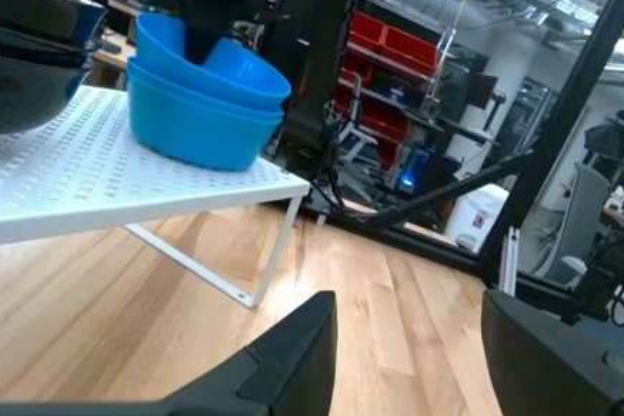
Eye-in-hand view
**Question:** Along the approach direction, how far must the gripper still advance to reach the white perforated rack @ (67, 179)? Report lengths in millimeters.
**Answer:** 139

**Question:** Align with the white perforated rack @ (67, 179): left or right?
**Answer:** left

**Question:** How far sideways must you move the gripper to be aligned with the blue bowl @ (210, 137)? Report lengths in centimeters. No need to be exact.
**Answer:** left 13

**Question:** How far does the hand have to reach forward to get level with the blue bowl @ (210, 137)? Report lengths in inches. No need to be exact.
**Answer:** 10

